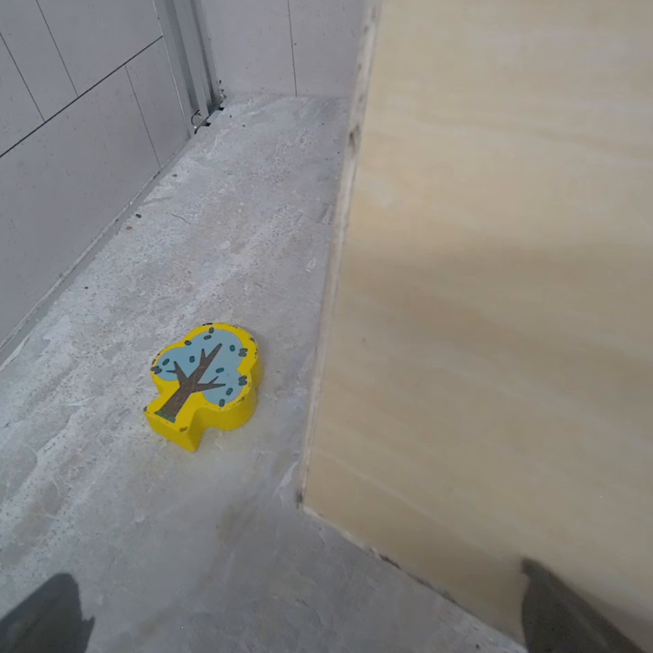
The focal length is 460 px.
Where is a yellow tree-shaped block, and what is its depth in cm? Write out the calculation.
Pixel: (206, 373)
Edge pixels: (147, 417), (258, 354)
Size in pixels = sqrt((258 - 147)**2 + (417 - 354)**2) = 128 px
Actual size ~ 5.2 cm
Depth = focal length * actual size / size in pixels = 460 * 5.2 / 128 = 18.7 cm
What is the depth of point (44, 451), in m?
0.202
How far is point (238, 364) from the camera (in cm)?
20.2
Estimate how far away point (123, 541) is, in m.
0.172
